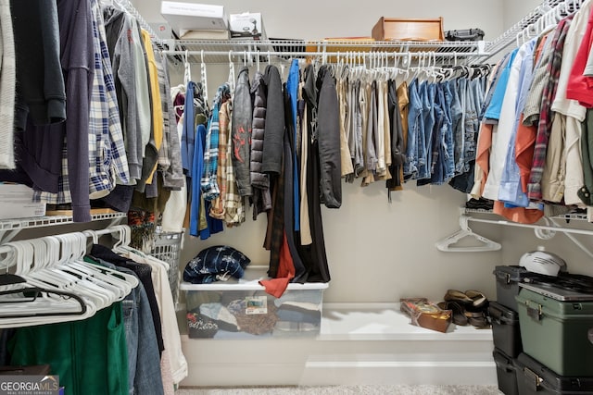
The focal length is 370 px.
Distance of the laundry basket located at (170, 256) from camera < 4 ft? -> Nope.
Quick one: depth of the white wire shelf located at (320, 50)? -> Around 6.9 ft.
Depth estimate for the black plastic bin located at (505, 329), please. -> Roughly 5.8 ft from the viewpoint.
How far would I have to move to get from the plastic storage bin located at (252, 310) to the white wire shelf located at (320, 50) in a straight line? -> It comes to 4.9 ft.
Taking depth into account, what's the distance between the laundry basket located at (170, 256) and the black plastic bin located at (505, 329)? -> Estimated: 5.7 ft.
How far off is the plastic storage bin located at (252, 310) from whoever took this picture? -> It's roughly 6.3 ft from the lens.
